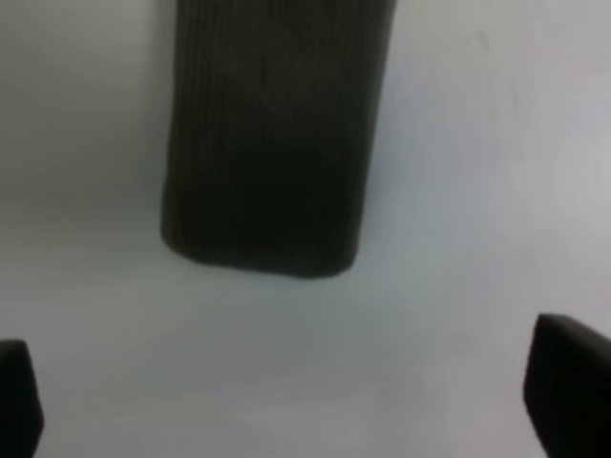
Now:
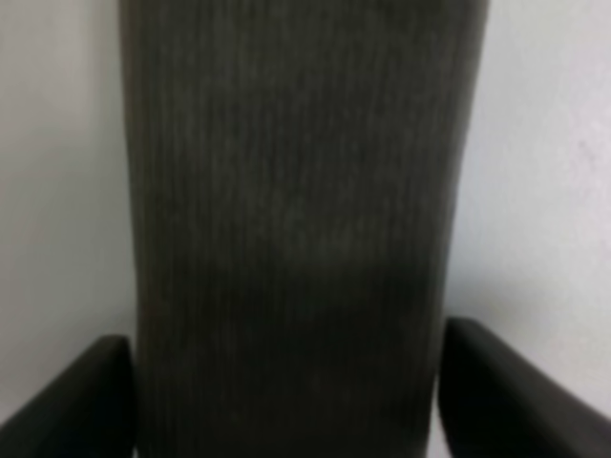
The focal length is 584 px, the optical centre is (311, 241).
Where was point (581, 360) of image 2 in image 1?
[472, 207]
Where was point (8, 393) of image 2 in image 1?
[45, 200]
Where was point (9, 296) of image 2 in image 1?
[54, 120]
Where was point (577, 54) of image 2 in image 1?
out of view
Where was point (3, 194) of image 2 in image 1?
[58, 39]
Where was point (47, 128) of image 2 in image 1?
out of view
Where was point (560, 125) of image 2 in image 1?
[463, 22]
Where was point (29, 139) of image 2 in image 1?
out of view
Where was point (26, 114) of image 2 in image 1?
out of view
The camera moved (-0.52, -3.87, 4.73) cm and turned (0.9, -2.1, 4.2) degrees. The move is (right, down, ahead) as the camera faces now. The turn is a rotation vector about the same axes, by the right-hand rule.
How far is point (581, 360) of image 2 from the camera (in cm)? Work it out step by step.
Same point in image 1: (472, 207)
Lens distortion: small
Corrected for the turn = (472, 207) rotated by (-0.9, 2.1, -4.2) degrees = (492, 203)
Shift in y = 203 - 360 = -157 px
Pixels from centre = 203 - 241 = -38 px
Depth = (focal length · move down - pixels from centre · move ahead) / shift = (584 · (-3.87) - (-38) · 4.73) / (-157) = (-2260.08 - (-179.74)) / (-157) = -2080.34 / (-157) = 13.3 cm
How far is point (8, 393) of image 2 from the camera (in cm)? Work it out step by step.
Same point in image 1: (45, 200)
Lens distortion: small
Corrected for the turn = (45, 200) rotated by (-0.9, 2.1, -4.2) degrees = (69, 228)
Shift in y = 228 - 393 = -165 px
Pixels from centre = 228 - 241 = -13 px
Depth = (focal length · move down - pixels from centre · move ahead) / shift = (584 · (-3.87) - (-13) · 4.73) / (-165) = (-2260.08 - (-61.49)) / (-165) = -2198.59 / (-165) = 13.3 cm
